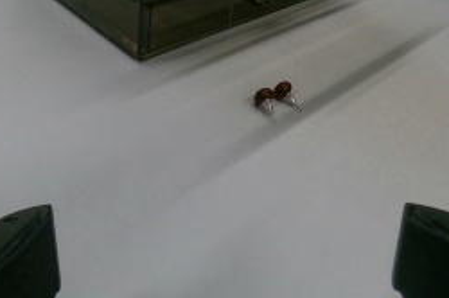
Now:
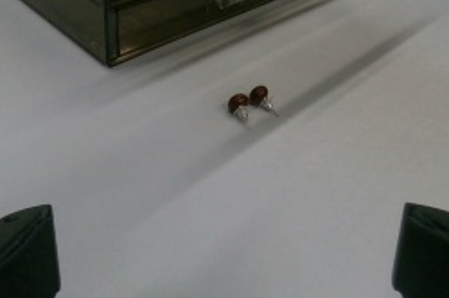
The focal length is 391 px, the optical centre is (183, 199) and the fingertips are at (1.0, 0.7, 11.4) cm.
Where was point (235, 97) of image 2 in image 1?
[262, 91]
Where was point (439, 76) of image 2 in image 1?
out of view
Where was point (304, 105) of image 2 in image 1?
[326, 100]
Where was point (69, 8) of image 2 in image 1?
[103, 5]
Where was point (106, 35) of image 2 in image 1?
[139, 30]
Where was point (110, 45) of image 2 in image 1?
[142, 40]
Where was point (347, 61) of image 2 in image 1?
[365, 63]
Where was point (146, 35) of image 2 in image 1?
[175, 32]
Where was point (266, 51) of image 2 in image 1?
[287, 51]
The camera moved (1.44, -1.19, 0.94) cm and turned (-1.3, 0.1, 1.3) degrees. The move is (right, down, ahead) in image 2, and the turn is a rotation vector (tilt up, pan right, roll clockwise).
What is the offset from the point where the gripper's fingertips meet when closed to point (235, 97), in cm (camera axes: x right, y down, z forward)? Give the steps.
Same point in image 1: (262, 91)
Lens distortion: small
With the camera's turn undone = (262, 91) rotated by (1.3, -0.1, -1.3) degrees = (259, 80)
Parallax in x = 259 - 235 = 24 px
Pixels from centre = 259 - 183 = 76 px
Depth = (focal length * move right - pixels from centre * move ahead) / parallax = (391 * 1.44 - 76 * 0.94) / 24 = (563.04 - 71.44) / 24 = 491.6 / 24 = 20.5 cm
Right of the camera = (x - centre x) * depth / focal length = (235 - 183) * 20.5 / 391 = 2.7 cm
Down from the camera = (y - centre y) * depth / focal length = (97 - 199) * 20.5 / 391 = -5.3 cm
From the fingertips = (right, down, depth) - fingertips = (2.7, -5.3, 20.5) - (1.0, 0.7, 11.4) = (1.7, -6.0, 9.1) cm
Between the fingers? no
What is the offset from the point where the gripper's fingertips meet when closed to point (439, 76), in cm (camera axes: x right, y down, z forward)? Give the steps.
Same point in image 1: out of view, so can't triangulate
Depth by eye ~ 26.6 cm
Right of the camera ~ 17.6 cm
Down from the camera ~ -8.5 cm
From the fingertips = (right, down, depth) - fingertips = (17.6, -8.5, 26.6) - (1.0, 0.7, 11.4) = (16.6, -9.2, 15.2) cm
Between the fingers? no
